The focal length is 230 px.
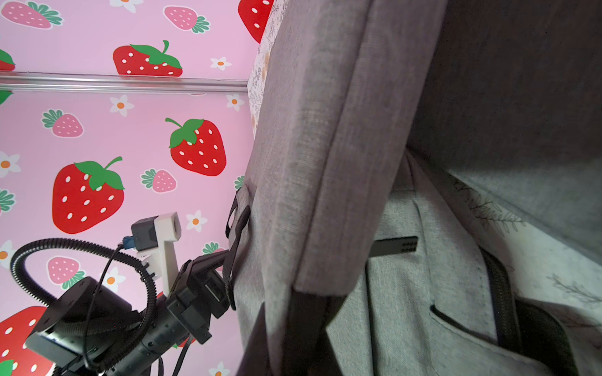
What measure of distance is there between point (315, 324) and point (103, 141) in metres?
0.834

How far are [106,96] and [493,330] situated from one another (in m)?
0.918

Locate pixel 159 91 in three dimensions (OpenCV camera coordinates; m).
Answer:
(-0.448, -0.283, 0.699)

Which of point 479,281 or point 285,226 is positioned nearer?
point 285,226

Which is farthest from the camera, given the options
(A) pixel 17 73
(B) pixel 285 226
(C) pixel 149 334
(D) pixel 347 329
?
(A) pixel 17 73

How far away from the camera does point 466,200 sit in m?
0.166

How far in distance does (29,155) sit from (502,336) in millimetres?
954

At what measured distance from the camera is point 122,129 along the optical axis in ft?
2.168

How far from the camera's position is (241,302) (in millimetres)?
229

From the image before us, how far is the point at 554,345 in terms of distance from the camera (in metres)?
0.132

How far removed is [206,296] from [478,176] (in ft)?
0.882

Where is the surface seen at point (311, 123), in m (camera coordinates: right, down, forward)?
(0.003, -0.016, 0.061)

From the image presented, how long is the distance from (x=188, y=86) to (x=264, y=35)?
0.318m

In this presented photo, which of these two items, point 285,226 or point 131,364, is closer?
point 285,226

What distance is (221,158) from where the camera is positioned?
767 mm

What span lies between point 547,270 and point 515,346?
0.042 meters

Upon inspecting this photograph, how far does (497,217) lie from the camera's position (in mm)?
151

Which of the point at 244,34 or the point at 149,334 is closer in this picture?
the point at 149,334

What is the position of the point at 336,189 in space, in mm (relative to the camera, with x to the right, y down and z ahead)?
(9, 0, 61)

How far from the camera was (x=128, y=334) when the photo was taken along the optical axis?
246 millimetres

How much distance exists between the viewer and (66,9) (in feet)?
1.410

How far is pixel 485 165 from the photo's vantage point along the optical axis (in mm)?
125

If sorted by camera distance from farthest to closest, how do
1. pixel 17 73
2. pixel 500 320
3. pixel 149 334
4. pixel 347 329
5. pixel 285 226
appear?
pixel 17 73
pixel 149 334
pixel 347 329
pixel 500 320
pixel 285 226
